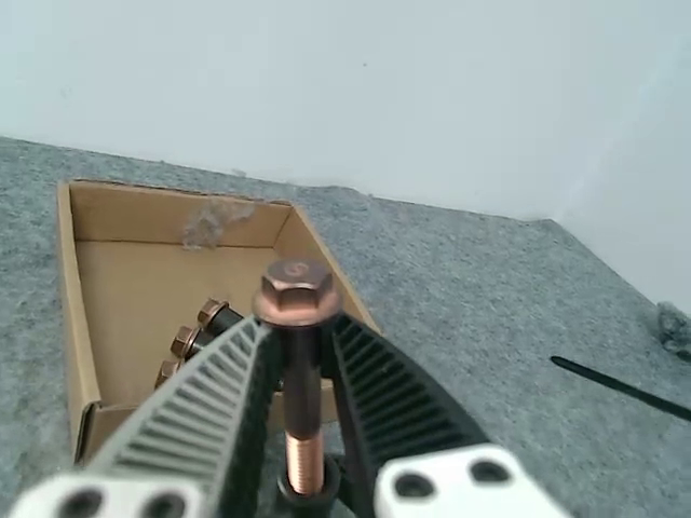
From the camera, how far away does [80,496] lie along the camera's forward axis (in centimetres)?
6.9

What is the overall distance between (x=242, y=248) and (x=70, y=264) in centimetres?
13.6

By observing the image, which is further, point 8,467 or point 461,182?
point 461,182

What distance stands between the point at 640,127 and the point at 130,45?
624 millimetres

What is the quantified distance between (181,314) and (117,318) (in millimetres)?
35

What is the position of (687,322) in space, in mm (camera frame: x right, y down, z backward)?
(361, 62, -513)

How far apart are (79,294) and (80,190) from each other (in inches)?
3.61

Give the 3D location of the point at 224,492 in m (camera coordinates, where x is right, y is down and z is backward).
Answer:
(-0.018, 0.035, -0.074)

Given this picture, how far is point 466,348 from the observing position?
0.389m

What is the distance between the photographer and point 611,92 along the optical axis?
1.876 feet

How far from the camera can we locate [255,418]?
0.092m

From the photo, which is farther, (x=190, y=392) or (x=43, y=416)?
(x=43, y=416)

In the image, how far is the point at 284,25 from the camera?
379 millimetres

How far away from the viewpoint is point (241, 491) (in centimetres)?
8.0

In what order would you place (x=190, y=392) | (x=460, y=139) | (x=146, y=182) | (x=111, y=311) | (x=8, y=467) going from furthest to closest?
1. (x=460, y=139)
2. (x=146, y=182)
3. (x=111, y=311)
4. (x=8, y=467)
5. (x=190, y=392)

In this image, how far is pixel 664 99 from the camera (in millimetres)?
615

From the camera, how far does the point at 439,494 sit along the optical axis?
69 millimetres

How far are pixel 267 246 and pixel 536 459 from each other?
23.5cm

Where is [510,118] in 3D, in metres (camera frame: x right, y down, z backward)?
(0.183, -0.160, -0.537)

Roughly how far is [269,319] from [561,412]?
0.328 metres

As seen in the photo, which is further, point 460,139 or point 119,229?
point 460,139

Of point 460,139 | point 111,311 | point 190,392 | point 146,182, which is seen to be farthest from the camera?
point 460,139

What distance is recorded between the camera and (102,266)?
0.951 feet
